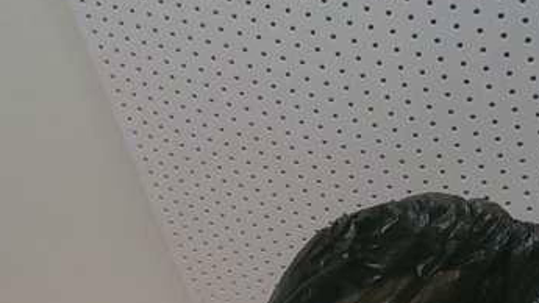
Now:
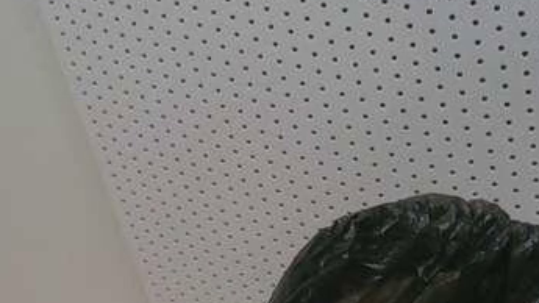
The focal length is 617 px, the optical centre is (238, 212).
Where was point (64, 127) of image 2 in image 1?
[94, 125]
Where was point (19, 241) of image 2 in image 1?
[51, 238]
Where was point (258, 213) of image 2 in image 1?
[287, 206]
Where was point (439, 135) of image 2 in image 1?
[470, 125]
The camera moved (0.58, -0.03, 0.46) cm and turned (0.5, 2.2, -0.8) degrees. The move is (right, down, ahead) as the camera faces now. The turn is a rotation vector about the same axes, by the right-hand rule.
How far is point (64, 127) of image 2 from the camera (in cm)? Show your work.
In image 1: (94, 125)
Lens distortion: small
Without the rotation = (94, 125) rotated by (-0.5, -2.2, 0.8) degrees = (70, 127)
Shift in x = 70 − 64 = 6 px, too small to triangulate
Depth ≈ 72.6 cm
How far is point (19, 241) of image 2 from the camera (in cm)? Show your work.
In image 1: (51, 238)
Lens distortion: small
Without the rotation = (51, 238) rotated by (-0.5, -2.2, 0.8) degrees = (24, 241)
Shift in x = 24 − 19 = 5 px, too small to triangulate
Depth ≈ 84.2 cm
